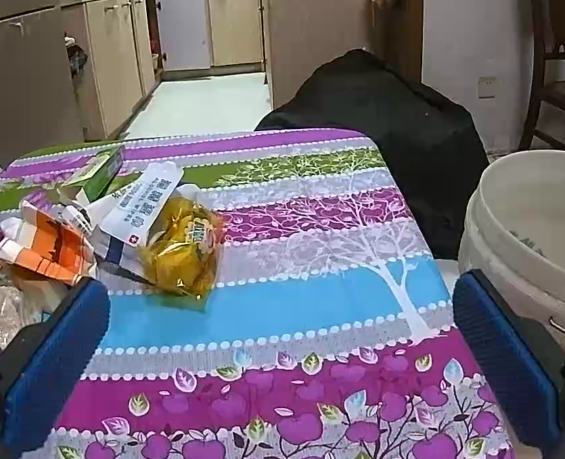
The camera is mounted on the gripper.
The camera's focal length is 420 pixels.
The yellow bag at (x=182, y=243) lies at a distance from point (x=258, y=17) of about 3079mm.
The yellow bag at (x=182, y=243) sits 334mm from the camera.
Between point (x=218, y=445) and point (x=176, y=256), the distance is 157mm.
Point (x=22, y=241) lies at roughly 334mm from the camera.
